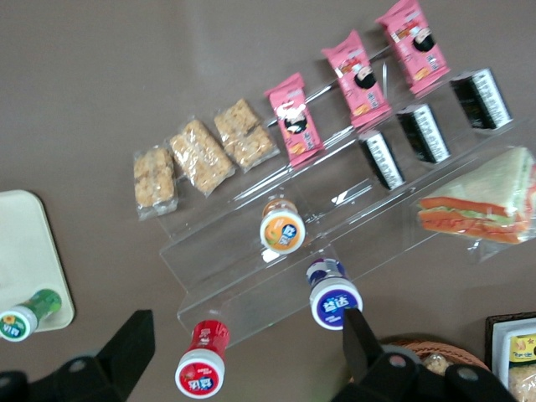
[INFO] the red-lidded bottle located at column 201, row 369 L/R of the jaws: left
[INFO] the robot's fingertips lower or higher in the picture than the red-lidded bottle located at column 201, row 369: higher
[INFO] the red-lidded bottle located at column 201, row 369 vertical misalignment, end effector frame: down by 16.3 centimeters
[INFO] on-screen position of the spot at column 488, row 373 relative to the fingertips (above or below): below
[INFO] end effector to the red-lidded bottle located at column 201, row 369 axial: 18.9 centimeters
